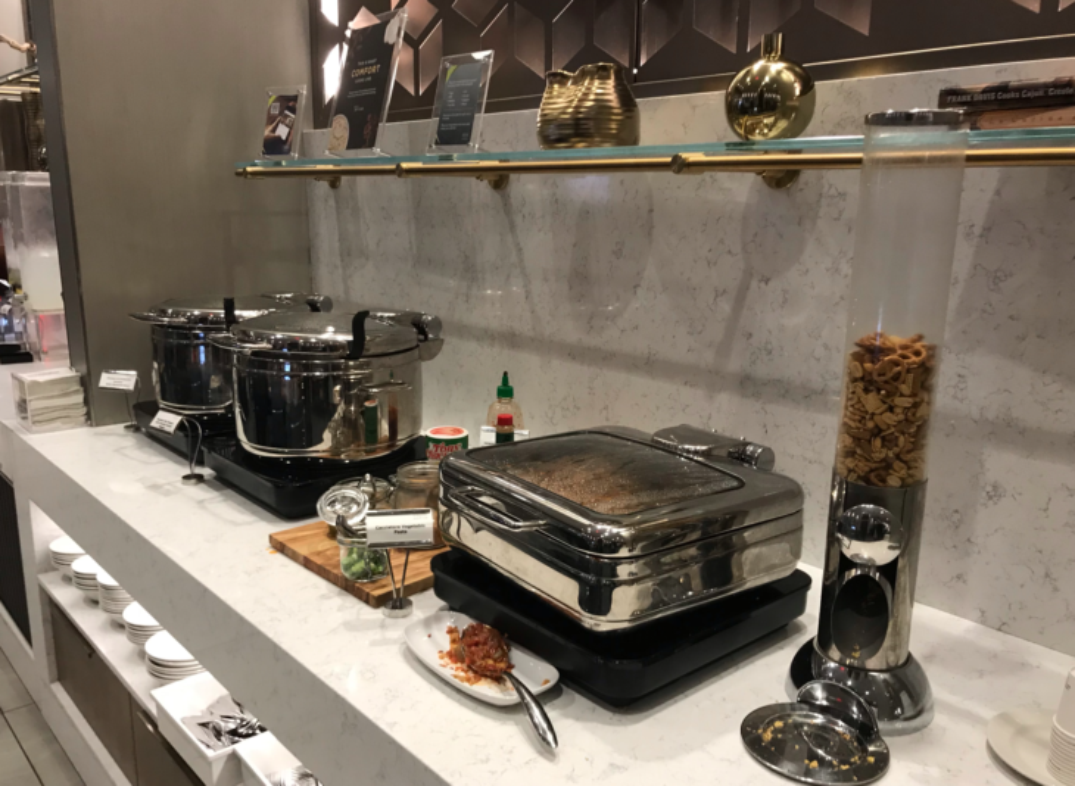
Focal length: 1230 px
1. What distance separates the spot at x=775, y=496 from the camera? Give it in m.
1.60
2. From the spot at x=903, y=193, how far is the stainless steel chafing dish near x=625, y=520? Give it in m.
0.50
3. What's the spatial distance between the spot at x=775, y=496 and the chafing dish lid near x=614, y=492? Give it in m.
0.21
4. Looking at this photo, what's the depth of the chafing dish lid near x=614, y=492? Give it in m.
1.58
5. I want to know how far the stainless steel chafing dish is from the camera. Give it in m.
1.48
